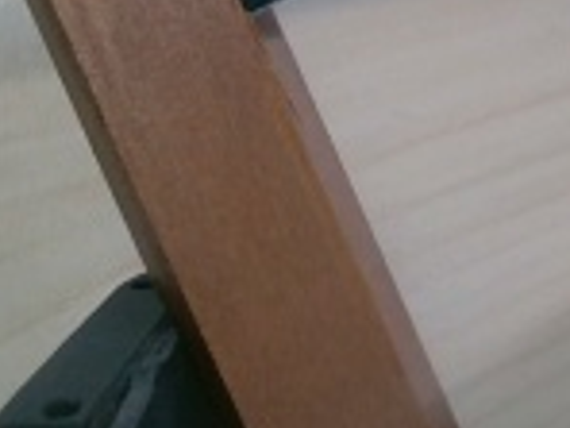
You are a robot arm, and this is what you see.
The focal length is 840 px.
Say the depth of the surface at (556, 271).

17.8 centimetres

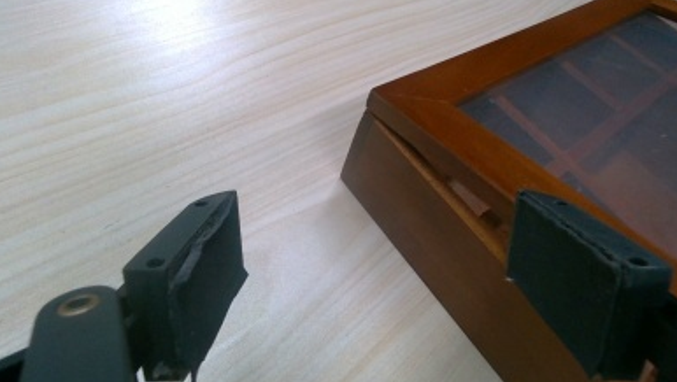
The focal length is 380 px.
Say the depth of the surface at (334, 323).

16.3 centimetres

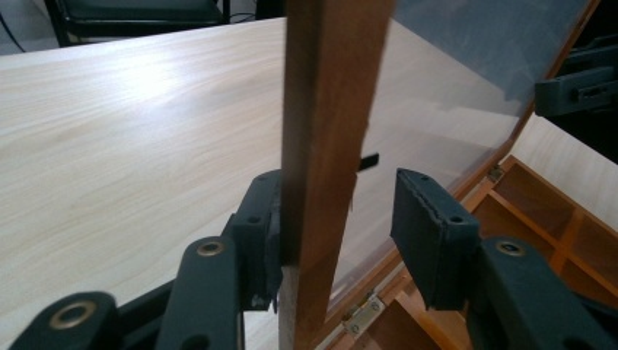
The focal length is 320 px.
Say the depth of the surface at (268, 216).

8.2 centimetres

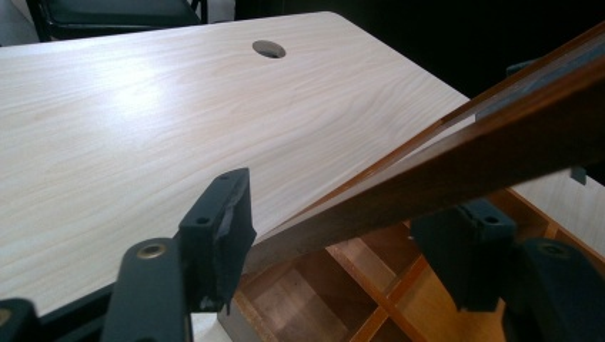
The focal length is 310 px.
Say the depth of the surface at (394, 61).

54.5 centimetres

